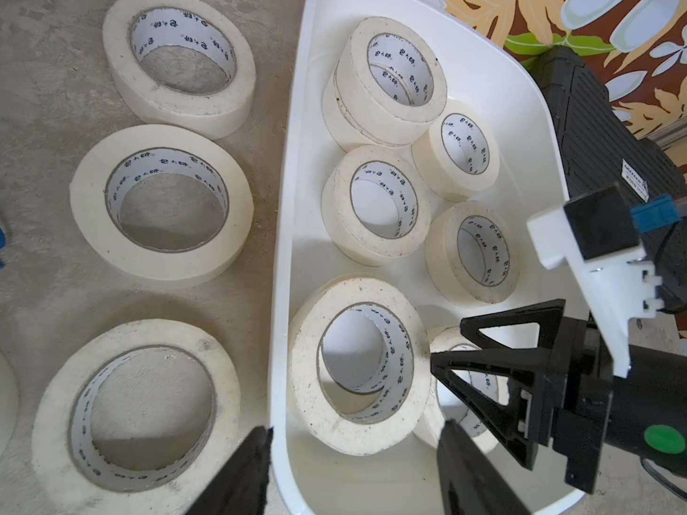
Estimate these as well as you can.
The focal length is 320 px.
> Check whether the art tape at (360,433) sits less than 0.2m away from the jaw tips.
yes
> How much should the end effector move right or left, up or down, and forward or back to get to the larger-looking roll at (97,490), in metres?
left: 0.154m, down: 0.104m, forward: 0.046m
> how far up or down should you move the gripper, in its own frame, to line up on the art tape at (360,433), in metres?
down: 0.106m
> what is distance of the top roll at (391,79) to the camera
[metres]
0.371m
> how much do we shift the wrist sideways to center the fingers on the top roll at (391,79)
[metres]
right: 0.036m
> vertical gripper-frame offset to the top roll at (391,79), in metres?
up: 0.103m
